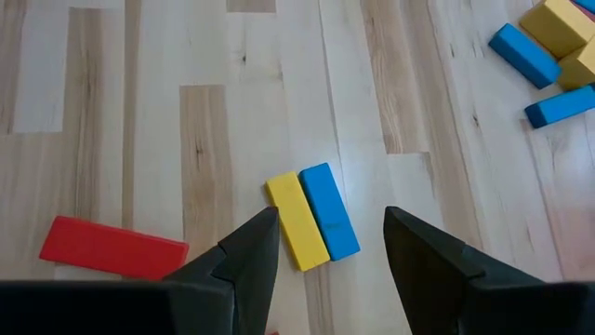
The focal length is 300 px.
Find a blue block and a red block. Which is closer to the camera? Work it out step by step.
Blue block: at (317, 180), depth ≈ 24.1 cm
Red block: at (87, 245), depth ≈ 20.3 cm
Depths: 20.3 < 24.1
Closer to the camera: red block
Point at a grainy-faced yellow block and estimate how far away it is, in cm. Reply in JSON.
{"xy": [577, 64], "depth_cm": 30.3}
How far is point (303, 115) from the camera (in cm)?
26.8
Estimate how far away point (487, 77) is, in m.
0.31
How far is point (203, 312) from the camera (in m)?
0.05
